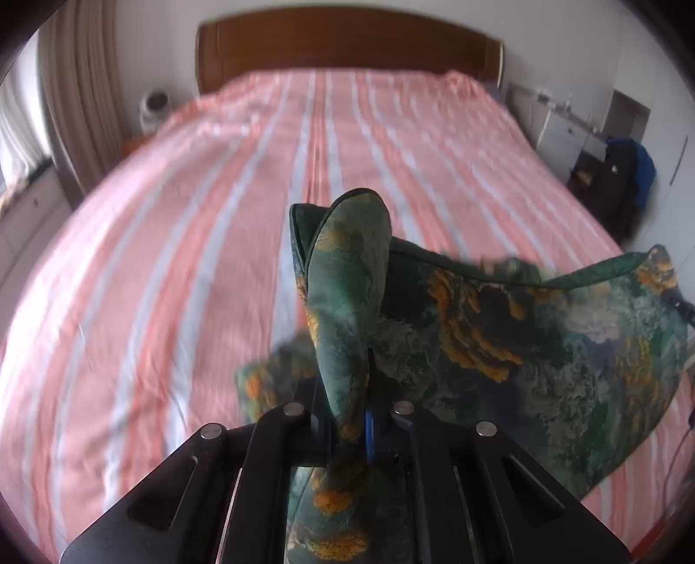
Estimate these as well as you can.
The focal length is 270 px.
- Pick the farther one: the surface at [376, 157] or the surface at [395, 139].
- The surface at [395, 139].
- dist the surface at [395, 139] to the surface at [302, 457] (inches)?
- Roughly 32.4 inches.
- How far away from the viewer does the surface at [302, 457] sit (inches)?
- Roughly 2.4 inches.
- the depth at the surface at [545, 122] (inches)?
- Roughly 40.5 inches.
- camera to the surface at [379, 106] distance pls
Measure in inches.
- Roughly 35.3 inches.
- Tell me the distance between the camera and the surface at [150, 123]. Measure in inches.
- Roughly 45.6 inches.
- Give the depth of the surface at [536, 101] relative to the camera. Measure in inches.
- Roughly 40.6 inches.
